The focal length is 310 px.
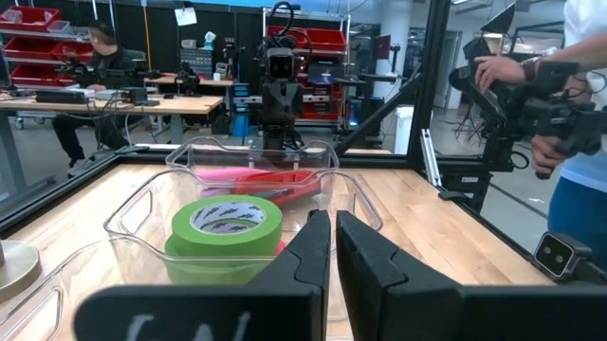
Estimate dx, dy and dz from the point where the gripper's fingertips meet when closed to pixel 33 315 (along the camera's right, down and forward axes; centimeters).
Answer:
(-27.8, 12.1, 19.0)

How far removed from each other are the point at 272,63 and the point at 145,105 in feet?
5.906

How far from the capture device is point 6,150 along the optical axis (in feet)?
7.623

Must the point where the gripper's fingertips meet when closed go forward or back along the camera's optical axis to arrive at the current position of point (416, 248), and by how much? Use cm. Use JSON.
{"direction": "forward", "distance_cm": 33.7}

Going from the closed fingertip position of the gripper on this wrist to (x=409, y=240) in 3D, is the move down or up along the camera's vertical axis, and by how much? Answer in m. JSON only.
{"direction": "down", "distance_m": 0.082}

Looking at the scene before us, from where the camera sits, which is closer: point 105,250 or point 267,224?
point 267,224

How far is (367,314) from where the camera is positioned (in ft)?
0.230

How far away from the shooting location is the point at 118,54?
96.26 inches

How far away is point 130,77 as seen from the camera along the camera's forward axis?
244.2 cm

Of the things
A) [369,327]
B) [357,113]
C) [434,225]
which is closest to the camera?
[369,327]

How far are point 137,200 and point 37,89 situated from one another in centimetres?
245.9

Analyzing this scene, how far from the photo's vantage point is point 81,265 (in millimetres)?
372

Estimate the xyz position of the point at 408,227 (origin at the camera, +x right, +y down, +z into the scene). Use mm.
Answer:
(168, 89, 504)

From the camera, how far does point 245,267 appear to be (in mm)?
290

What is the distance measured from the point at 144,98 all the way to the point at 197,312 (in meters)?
2.434

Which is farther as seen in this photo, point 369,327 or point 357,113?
point 357,113

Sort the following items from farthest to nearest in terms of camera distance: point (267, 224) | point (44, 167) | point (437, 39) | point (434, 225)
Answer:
point (44, 167) → point (437, 39) → point (434, 225) → point (267, 224)

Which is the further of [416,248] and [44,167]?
[44,167]

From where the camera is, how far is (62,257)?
1.274ft

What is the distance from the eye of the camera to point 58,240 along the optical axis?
0.423 m

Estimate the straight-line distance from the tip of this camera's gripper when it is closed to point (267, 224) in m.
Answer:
0.239

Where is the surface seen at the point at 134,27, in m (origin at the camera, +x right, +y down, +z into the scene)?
(-1.945, -1.653, 3.439)

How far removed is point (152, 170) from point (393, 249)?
72.4 centimetres

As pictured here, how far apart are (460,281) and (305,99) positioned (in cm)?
38.4

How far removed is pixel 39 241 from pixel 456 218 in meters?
0.650

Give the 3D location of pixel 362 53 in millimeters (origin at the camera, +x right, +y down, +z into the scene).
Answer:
(701, -1490, 3788)

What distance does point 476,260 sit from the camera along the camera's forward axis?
428mm
